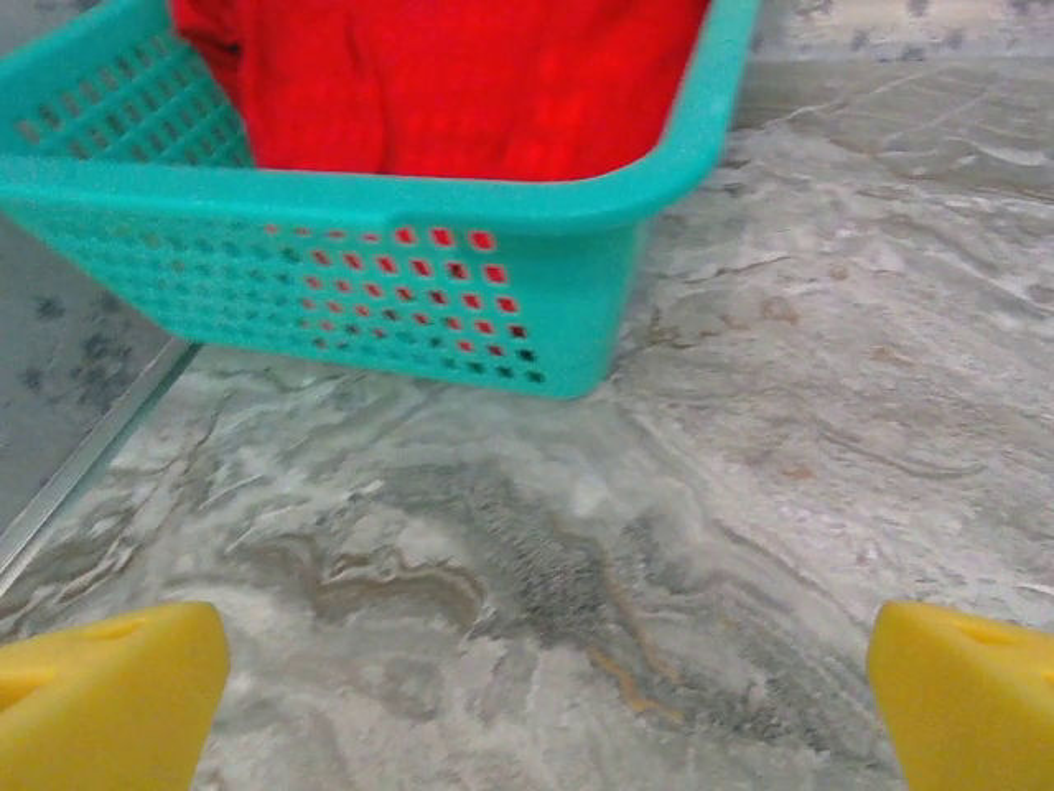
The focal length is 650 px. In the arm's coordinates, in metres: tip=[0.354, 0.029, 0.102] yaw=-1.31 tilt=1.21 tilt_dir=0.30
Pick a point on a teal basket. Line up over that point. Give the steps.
Teal basket: at (491, 284)
Going straight down, the gripper lands at: (581, 783)
Error right in the image ≈ -0.015 m
Error up in the image ≈ 0.101 m
Image right, in the arm's axes = (cos(yaw), sin(yaw)) = (cos(-1.31), sin(-1.31)) = (0.258, -0.966)
Image up, in the arm's axes = (-sin(yaw), cos(yaw)) = (0.966, 0.258)
Move = error right × image right + error up × image up = -0.015 × (0.258, -0.966) + 0.101 × (0.966, 0.258) = (0.094, 0.041) m
Target = tip + move = (0.354, 0.029) + (0.094, 0.041) = (0.448, 0.070) m
Distance to move = √(0.094² + 0.041²) = 0.103 m
Lined up before moving (within 0.02 m)? 0.103 ≥ 0.02, so no
